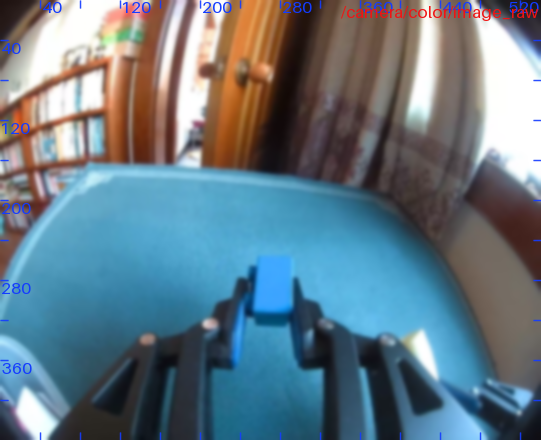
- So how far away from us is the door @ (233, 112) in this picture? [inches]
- roughly 17.3 in
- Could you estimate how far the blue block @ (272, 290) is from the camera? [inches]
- roughly 3.7 in
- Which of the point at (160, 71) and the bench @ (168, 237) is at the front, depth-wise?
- the bench @ (168, 237)
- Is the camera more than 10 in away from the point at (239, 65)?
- yes
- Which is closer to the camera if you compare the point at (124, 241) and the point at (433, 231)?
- the point at (124, 241)
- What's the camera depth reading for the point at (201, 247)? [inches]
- roughly 9.1 in
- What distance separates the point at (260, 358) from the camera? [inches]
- roughly 5.9 in
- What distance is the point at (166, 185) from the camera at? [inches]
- roughly 12.4 in
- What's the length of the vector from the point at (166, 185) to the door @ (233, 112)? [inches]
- roughly 10.3 in
